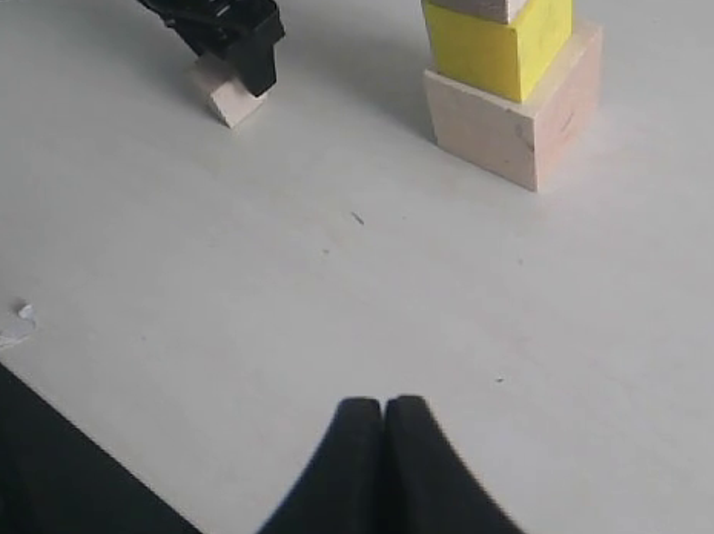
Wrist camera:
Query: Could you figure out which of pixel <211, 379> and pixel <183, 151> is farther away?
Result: pixel <183, 151>
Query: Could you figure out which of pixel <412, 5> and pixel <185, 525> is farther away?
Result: pixel <412, 5>
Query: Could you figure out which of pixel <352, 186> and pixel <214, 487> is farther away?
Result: pixel <352, 186>
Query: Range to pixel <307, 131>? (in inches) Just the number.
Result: 22
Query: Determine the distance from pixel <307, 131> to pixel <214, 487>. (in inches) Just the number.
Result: 10
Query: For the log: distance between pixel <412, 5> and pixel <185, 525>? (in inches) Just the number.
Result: 16
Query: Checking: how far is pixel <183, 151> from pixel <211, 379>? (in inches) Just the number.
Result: 8
